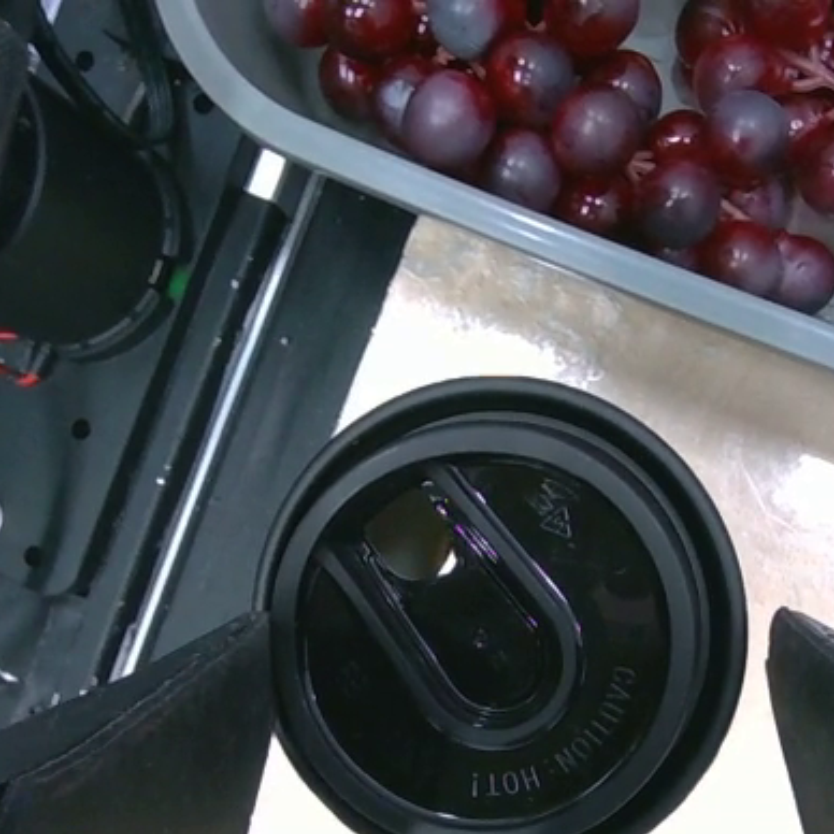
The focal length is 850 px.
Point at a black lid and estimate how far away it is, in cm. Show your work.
Position in the image: (501, 585)
Opposite edges: (276, 666), (740, 587)
Size in pixels = √((740 − 276)² + (666 − 587)²) = 471 px
Real size ≈ 7.8 cm
Distance from the camera = focal length × real size ÷ size in pixels = 850 × 7.8 ÷ 471 = 14.1 cm
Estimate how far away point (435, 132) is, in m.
0.185
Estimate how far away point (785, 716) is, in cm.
13.8
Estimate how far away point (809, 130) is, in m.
0.207
